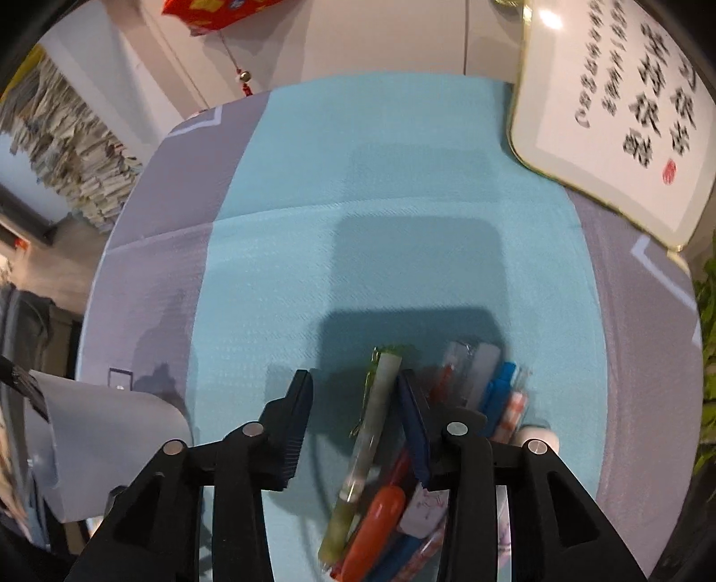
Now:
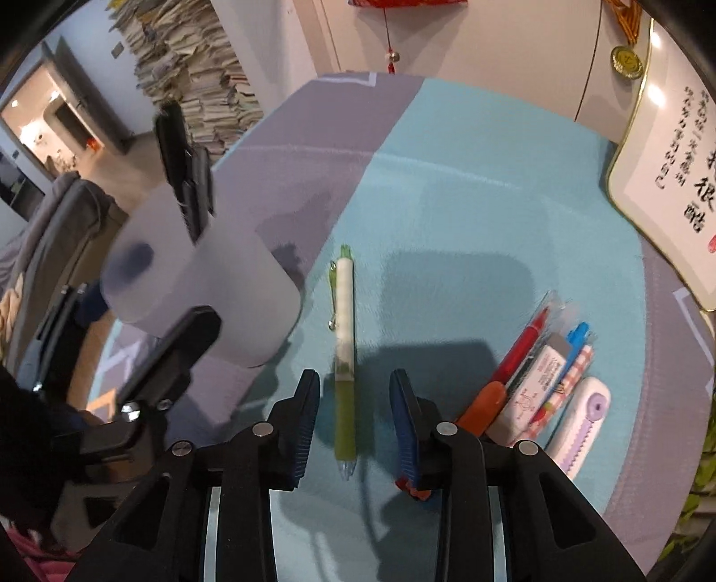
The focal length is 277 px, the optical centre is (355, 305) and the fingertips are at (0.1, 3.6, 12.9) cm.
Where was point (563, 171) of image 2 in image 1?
[455, 145]
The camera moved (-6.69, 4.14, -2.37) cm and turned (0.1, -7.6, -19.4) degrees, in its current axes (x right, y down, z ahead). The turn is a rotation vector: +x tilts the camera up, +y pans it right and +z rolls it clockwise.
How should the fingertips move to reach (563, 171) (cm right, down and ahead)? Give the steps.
In image 1: (455, 145)
Lens distortion: too large to triangulate
Estimated depth ≈ 17.4 cm
Right of the camera ≈ 18.7 cm
Down from the camera ≈ -12.1 cm
From the fingertips = (right, down, depth) − fingertips = (18.7, -12.1, 17.4) − (0.1, 3.6, 12.9) = (18.6, -15.7, 4.5) cm
Is that point where the fingertips would close? no
